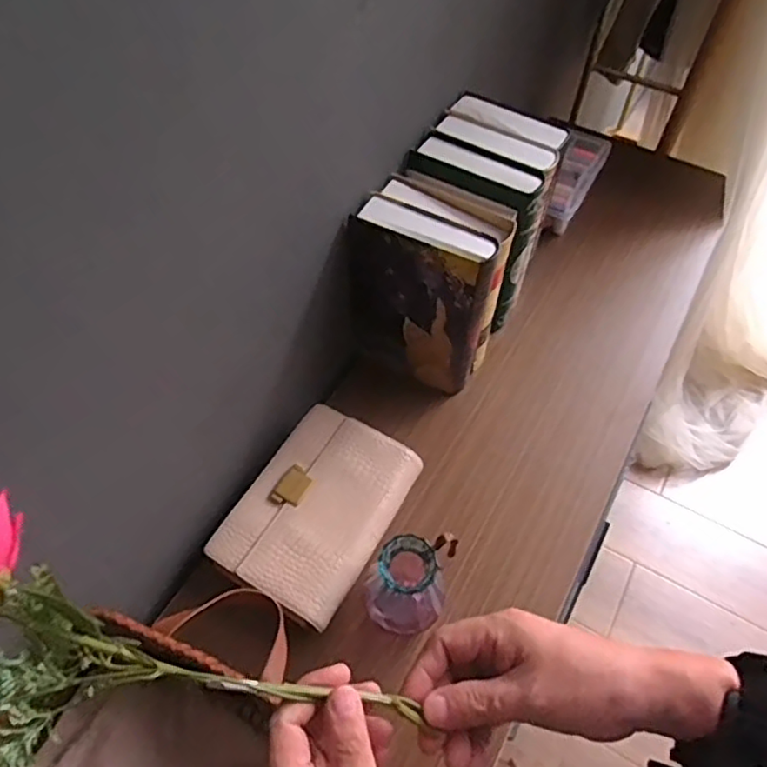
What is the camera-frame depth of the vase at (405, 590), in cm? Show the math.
Opposite edges: (407, 533), (407, 635)
True size parallel to the image plane ~ 11.2 cm
Apparent size = 635 - 533 = 102 px
Focal length ~ 610 px
Depth = focal length * true size / apparent size = 610 * 11.2 / 102 = 67.0 cm
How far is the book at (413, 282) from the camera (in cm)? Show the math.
Opposite edges: (346, 234), (489, 292)
True size parallel to the image plane ~ 20.4 cm
Apparent size = sqrt((489 - 346)**2 + (292 - 234)**2) = 154 px
Depth = focal length * true size / apparent size = 610 * 20.4 / 154 = 80.8 cm
